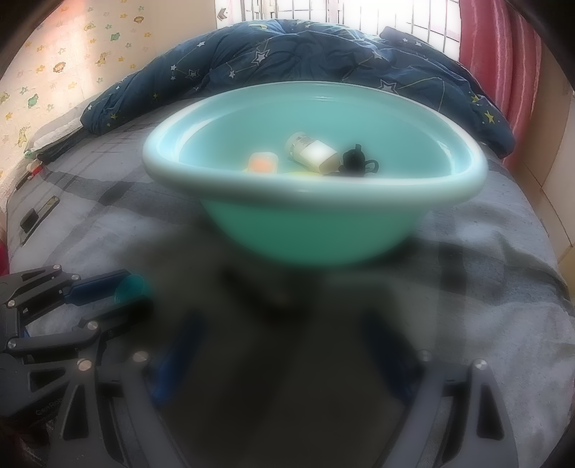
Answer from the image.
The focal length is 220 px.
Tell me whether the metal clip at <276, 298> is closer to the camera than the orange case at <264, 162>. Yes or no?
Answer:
Yes.
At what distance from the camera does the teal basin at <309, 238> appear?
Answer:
~0.12 meters.
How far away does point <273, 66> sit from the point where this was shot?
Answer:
~0.42 meters.
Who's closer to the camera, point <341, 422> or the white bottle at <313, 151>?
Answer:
Point <341, 422>.
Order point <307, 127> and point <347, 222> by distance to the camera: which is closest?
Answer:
Point <347, 222>.
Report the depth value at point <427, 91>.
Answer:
~0.32 meters.
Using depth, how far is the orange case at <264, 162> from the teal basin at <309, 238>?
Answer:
~0.12 meters.
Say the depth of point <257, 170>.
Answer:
~0.20 meters.
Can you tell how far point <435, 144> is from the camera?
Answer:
~0.15 meters.
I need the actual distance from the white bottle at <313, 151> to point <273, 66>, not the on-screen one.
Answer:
~0.42 meters.
